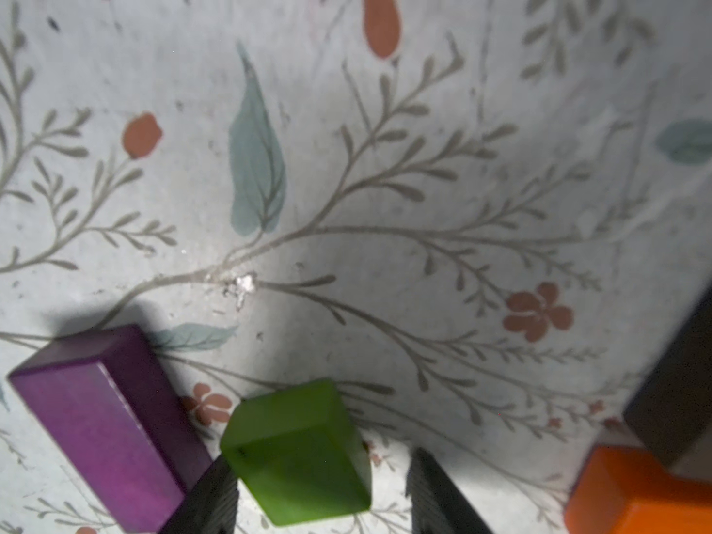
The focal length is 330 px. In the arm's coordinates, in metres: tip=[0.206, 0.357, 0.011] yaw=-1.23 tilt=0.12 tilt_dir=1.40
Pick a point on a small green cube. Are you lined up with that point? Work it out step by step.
Small green cube: pixel (297, 450)
Spot straight below the gripper: (330, 471)
Error right in the picture ≈ -0.007 m
Error up in the picture ≈ 0.018 m
Picture right, in the arm's axes = (cos(yaw), sin(yaw)) = (cos(-1.23), sin(-1.23)) = (0.334, -0.942)
Picture up, in the arm's axes = (-sin(yaw), cos(yaw)) = (0.942, 0.334)
Move = error right * picture right + error up * picture up = -0.007 * (0.334, -0.942) + 0.018 * (0.942, 0.334) = (0.015, 0.013) m
Target = tip + move = (0.206, 0.357) + (0.015, 0.013) = (0.221, 0.370) m
Length of the move = sqrt(0.015^2 + 0.013^2) = 0.01985 m
Lined up (within 0.02 m)? 0.01985 < 0.02, so yes
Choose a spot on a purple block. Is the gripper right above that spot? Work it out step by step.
Purple block: pixel (104, 428)
Spot straight below the gripper: (330, 471)
Error right in the picture ≈ -0.055 m
Error up in the picture ≈ 0.022 m
Picture right, in the arm's axes = (cos(yaw), sin(yaw)) = (cos(-1.23), sin(-1.23)) = (0.334, -0.942)
Picture up, in the arm's axes = (-sin(yaw), cos(yaw)) = (0.942, 0.334)
Move = error right * picture right + error up * picture up = -0.055 * (0.334, -0.942) + 0.022 * (0.942, 0.334) = (0.002, 0.059) m
Target = tip + move = (0.206, 0.357) + (0.002, 0.059) = (0.208, 0.416) m
Length of the move = sqrt(0.002^2 + 0.059^2) = 0.059 m
Lined up (within 0.02 m)? 0.059 >= 0.02, so no
